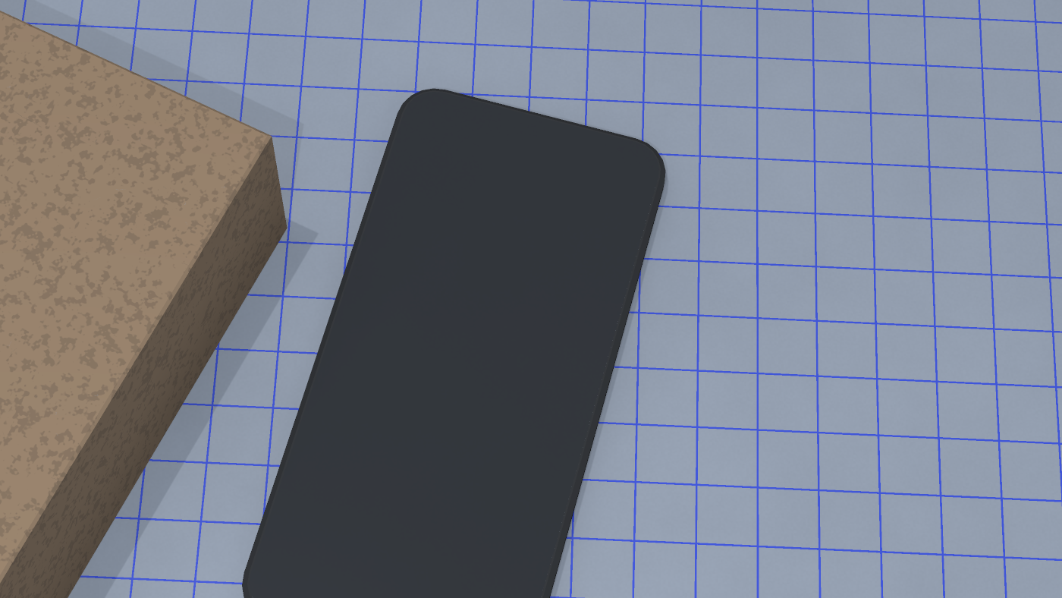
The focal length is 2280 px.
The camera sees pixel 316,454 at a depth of 60.1 cm.
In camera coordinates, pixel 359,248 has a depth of 62.5 cm.
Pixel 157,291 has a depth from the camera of 56.5 cm.
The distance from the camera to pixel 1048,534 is 60.7 cm.
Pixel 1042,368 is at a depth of 62.6 cm.
